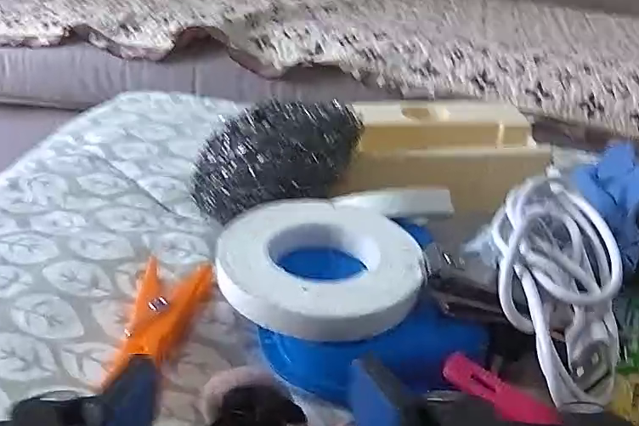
estimated width of the white tape roll located at 357,308	5.0 cm
greater camera distance (the white tape roll located at 357,308, the orange clothespin located at 159,319)	the orange clothespin
